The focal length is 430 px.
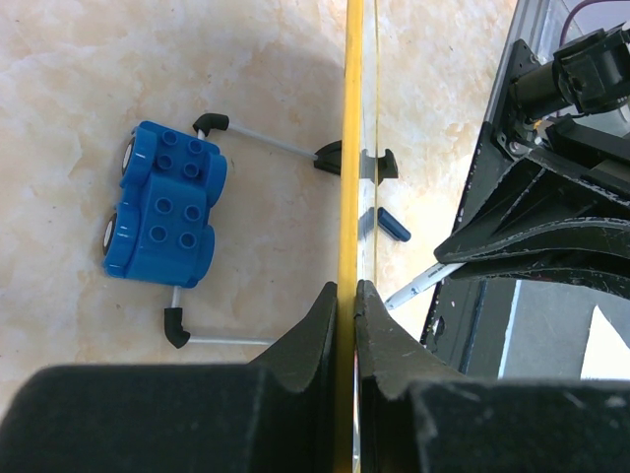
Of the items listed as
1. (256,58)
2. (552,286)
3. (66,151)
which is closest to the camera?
(66,151)

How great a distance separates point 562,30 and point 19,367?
0.860m

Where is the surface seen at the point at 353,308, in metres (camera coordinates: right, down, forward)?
(0.011, 0.021, 0.123)

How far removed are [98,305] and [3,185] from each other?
0.079 metres

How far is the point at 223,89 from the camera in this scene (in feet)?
1.037

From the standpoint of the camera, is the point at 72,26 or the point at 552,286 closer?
the point at 72,26

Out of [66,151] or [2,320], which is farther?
[66,151]

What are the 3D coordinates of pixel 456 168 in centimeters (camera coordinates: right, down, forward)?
(15.9, -7.7, 46.6)

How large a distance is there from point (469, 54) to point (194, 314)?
45.5 centimetres

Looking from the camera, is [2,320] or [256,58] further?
[256,58]

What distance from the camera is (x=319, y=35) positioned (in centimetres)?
37.8

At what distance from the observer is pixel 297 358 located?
9.1 centimetres

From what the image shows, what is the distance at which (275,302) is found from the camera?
1.031ft

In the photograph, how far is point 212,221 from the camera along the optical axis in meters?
0.297

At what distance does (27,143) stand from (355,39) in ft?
0.643

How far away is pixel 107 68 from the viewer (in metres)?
0.273

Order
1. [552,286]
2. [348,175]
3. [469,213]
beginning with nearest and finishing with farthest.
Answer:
[348,175], [469,213], [552,286]

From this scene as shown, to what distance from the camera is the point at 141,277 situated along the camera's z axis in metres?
0.245

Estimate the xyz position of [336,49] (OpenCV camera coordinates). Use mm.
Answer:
(20, -171, 387)

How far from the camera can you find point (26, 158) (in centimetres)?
24.2

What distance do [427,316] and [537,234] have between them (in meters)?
0.213

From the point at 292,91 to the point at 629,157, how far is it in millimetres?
250

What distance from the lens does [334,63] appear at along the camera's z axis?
384 millimetres
